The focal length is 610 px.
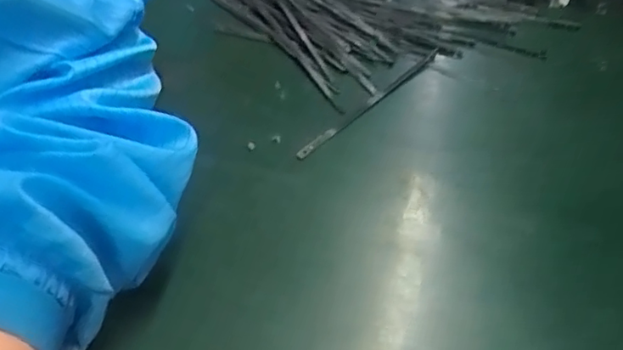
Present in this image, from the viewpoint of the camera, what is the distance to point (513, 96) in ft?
1.203

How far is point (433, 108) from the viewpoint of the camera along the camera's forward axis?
36.0 cm

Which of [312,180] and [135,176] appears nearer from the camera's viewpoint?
[135,176]

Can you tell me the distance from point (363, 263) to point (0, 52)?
0.168 metres

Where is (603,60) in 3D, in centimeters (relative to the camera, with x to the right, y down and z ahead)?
(17.7, -6.9, 37.1)

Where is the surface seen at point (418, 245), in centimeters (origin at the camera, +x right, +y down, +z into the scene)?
(4.7, 3.1, 26.9)

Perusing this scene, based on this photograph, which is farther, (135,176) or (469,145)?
(469,145)

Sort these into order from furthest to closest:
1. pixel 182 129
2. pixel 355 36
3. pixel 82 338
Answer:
pixel 355 36 → pixel 182 129 → pixel 82 338

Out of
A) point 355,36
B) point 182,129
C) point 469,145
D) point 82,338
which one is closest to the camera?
point 82,338

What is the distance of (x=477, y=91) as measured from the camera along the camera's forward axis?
1.227 ft

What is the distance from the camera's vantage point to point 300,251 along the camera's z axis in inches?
10.80

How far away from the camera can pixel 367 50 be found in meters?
0.388

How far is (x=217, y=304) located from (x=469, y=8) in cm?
29.2

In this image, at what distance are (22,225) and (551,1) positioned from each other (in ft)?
1.268

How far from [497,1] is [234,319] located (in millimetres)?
314

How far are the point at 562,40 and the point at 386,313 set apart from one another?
258 millimetres

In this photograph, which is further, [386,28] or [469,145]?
[386,28]

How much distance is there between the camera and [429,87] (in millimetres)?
370

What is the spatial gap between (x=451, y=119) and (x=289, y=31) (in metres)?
0.123

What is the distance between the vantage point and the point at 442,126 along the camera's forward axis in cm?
35.4

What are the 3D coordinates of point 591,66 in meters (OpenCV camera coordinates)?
(0.168, -0.065, 0.368)

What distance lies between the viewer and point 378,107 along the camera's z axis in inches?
13.65

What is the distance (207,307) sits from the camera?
0.245 m
